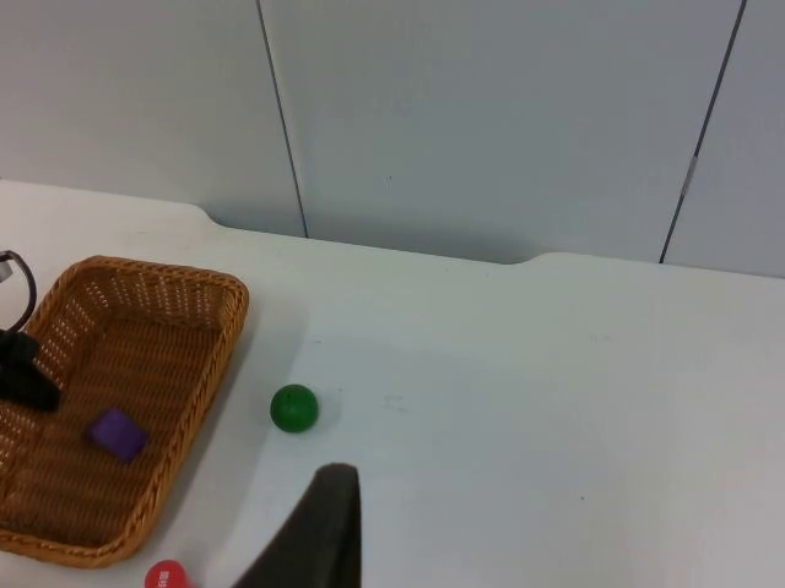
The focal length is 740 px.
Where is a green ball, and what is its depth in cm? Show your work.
Pixel: (296, 404)
Edges: (270, 408), (318, 408)
Size in pixels = 318 - 270 = 48 px
True size: about 4.3 cm
Depth = focal length * true size / size in pixels = 740 * 4.3 / 48 = 66.3 cm
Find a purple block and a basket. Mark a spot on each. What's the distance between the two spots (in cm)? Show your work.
Purple block: pixel (113, 431), depth: about 65.6 cm
Basket: pixel (137, 336), depth: about 76.7 cm
Offset in the image plane: about 8.2 cm
Depth offset = 76.7 - 65.6 = 11.1 cm
Total distance = sqrt(offset in the image plane^2 + depth offset^2) = sqrt(8.2^2 + 11.1^2) = 13.8 cm
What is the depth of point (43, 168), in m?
0.920
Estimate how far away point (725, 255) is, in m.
0.771
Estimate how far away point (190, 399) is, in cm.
64.1
